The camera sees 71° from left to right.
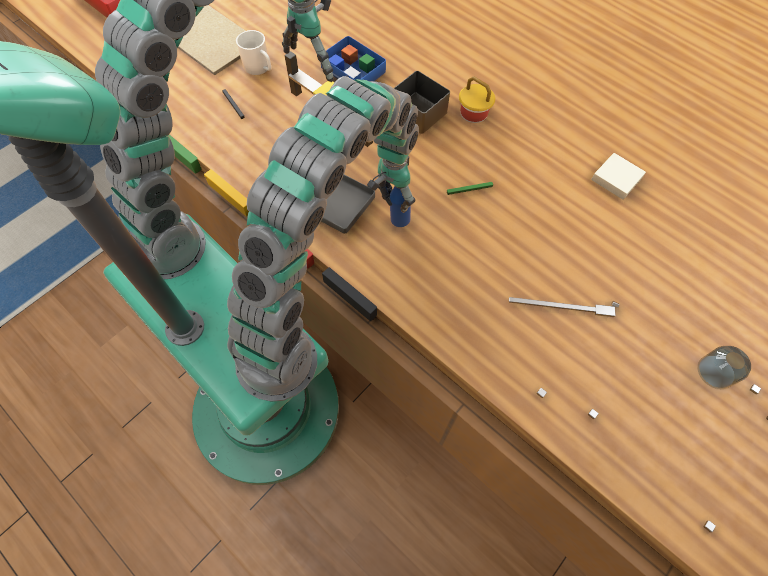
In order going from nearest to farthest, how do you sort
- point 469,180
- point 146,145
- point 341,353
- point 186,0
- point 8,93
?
point 8,93 → point 186,0 → point 146,145 → point 469,180 → point 341,353

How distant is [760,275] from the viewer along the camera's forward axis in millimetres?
1473

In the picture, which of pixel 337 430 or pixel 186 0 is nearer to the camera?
pixel 186 0

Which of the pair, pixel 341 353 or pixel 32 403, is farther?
pixel 32 403

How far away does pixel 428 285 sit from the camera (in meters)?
1.448

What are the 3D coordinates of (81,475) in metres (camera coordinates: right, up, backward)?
(-1.083, -0.671, -1.937)

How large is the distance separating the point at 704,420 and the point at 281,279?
41.59 inches

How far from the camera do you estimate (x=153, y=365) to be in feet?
6.991

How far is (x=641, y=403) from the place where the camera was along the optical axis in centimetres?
130.5

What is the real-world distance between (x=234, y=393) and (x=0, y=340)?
1552mm

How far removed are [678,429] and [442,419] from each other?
57.1 centimetres

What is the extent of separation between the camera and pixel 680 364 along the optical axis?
4.436 ft

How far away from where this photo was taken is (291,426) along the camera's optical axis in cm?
188.7

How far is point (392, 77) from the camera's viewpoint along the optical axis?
1.813 metres

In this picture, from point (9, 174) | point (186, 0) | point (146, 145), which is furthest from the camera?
point (9, 174)

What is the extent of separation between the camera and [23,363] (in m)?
2.129

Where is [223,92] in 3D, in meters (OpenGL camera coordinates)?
(-0.521, 0.635, -1.757)

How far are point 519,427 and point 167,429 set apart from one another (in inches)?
53.53

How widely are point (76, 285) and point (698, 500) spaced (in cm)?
232.9

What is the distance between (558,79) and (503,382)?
3.585ft

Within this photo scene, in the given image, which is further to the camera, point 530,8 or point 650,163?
point 530,8

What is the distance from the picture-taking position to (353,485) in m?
1.931

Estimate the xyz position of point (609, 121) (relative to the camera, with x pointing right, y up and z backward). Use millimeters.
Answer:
(721, 532, -1730)
